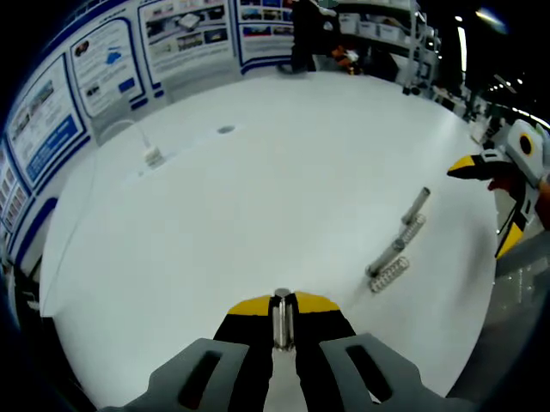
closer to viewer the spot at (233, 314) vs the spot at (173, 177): The spot at (233, 314).
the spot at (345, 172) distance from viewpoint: 262 mm.
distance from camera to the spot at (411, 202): 218 mm.
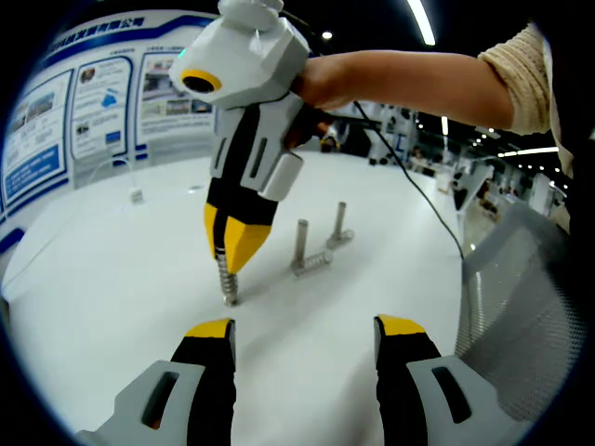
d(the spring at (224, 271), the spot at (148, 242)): 192 mm.
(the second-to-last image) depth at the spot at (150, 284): 160 mm.
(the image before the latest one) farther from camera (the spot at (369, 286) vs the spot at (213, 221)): The spot at (213, 221).
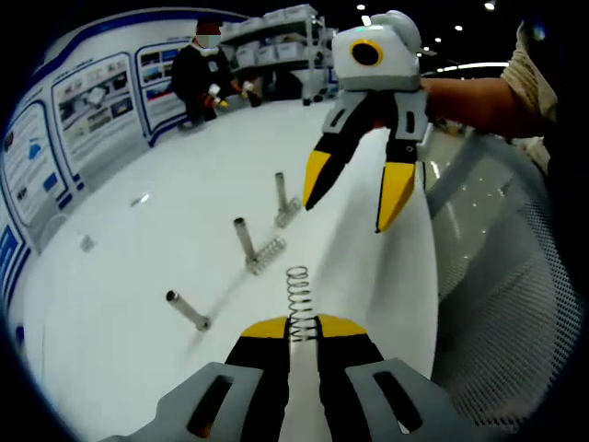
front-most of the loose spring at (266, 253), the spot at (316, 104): The loose spring at (266, 253).
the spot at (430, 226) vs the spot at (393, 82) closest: The spot at (393, 82).
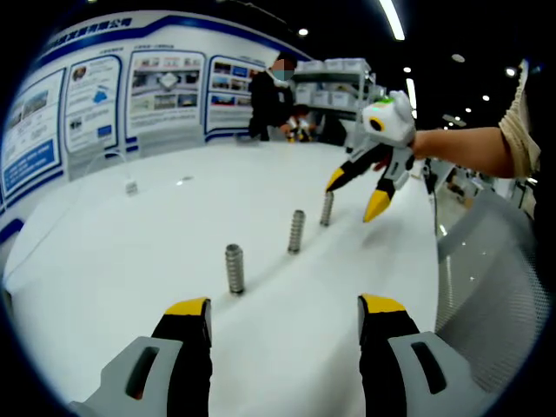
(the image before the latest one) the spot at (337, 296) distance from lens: 177 mm.
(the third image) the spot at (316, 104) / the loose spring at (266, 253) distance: 1281 mm.
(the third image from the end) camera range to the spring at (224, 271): 149 mm.
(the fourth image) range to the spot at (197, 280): 178 mm.
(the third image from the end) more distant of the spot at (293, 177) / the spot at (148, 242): The spot at (148, 242).
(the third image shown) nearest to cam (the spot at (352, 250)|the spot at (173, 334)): The spot at (173, 334).
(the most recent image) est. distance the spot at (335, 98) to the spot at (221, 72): 1630 mm.
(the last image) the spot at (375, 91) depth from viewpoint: 2374 mm.
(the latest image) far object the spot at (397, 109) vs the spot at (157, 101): The spot at (157, 101).
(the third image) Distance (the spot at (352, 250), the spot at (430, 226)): 130 mm.
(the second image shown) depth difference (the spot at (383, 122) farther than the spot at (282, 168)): 1817 mm.
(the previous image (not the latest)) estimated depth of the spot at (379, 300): 168 mm.
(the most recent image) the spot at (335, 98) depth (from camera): 2226 mm.
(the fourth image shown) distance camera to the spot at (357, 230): 299 mm.
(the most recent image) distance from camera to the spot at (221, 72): 1765 mm.
